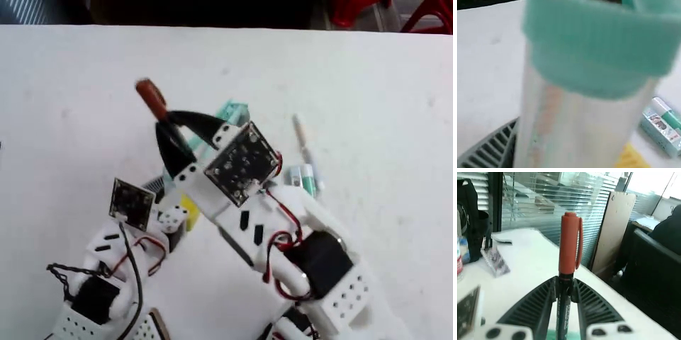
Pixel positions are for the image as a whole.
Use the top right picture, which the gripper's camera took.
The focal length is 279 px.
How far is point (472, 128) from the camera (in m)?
0.274
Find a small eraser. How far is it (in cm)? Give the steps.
Pixel: (662, 132)
Edge pixels: (654, 141), (670, 126)
Size in the image = sqrt((670 - 654)^2 + (141 - 126)^2) = 22 px
Real size: about 2.0 cm
Depth = focal length * real size / size in the image = 279 * 2.0 / 22 = 25.4 cm
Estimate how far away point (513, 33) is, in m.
0.395
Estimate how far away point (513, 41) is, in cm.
38.1
